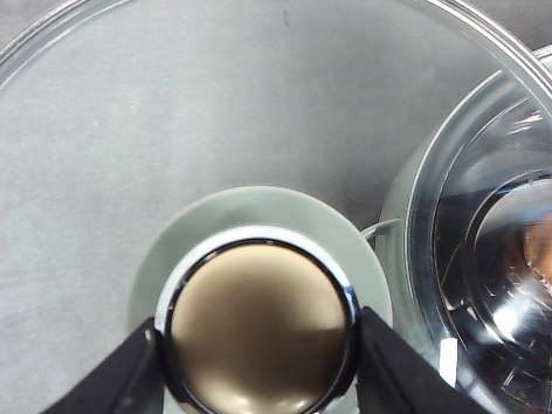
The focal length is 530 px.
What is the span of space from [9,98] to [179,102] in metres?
0.16

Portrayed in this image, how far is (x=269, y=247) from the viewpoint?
0.12 metres

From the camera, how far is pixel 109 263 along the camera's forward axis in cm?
44.6

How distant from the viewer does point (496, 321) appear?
1.155 feet

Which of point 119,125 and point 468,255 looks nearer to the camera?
point 468,255

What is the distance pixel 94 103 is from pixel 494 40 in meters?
0.38

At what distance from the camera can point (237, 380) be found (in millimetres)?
119

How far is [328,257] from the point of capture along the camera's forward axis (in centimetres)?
12.2

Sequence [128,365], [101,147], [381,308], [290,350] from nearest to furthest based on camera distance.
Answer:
1. [128,365]
2. [290,350]
3. [381,308]
4. [101,147]

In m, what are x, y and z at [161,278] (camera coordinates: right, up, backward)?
(-0.028, -0.018, -0.129)

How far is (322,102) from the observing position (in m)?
0.45

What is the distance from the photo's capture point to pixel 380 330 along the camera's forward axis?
11.4 cm

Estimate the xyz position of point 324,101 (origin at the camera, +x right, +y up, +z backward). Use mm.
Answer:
(41, 90, -452)

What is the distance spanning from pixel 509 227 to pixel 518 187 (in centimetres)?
2.6

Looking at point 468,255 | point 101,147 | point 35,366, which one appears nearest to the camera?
point 468,255

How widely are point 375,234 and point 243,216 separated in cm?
20.5

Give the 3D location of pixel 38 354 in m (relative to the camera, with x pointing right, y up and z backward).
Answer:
(-0.195, -0.121, -0.436)

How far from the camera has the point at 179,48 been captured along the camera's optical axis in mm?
478

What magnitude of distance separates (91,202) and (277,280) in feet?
1.23

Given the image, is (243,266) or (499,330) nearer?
(243,266)

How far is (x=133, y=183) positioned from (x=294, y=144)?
14.2 centimetres

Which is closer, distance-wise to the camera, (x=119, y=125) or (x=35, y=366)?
(x=35, y=366)

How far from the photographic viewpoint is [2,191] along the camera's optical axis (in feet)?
1.54
